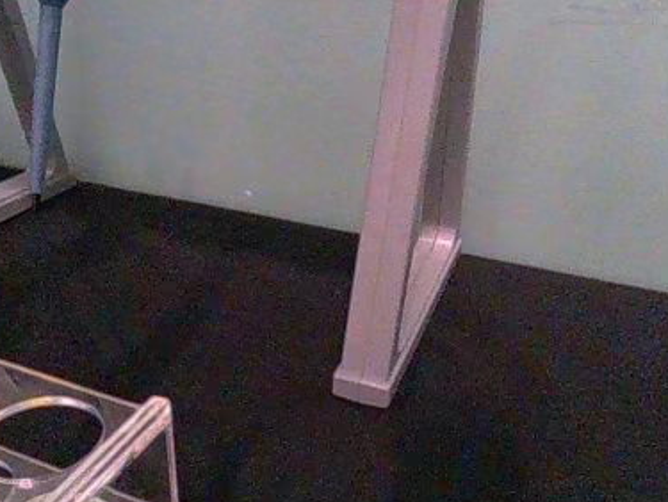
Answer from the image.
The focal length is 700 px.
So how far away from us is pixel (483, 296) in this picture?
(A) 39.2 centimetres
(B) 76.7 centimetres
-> (A)
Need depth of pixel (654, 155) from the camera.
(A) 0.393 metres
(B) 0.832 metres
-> (A)
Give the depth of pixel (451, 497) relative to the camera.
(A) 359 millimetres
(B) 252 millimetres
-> (B)
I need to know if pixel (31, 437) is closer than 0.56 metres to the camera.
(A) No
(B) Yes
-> (B)
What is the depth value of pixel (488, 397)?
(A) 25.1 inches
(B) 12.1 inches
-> (B)
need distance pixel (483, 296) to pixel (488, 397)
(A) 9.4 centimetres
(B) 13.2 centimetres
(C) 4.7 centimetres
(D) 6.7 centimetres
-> (A)
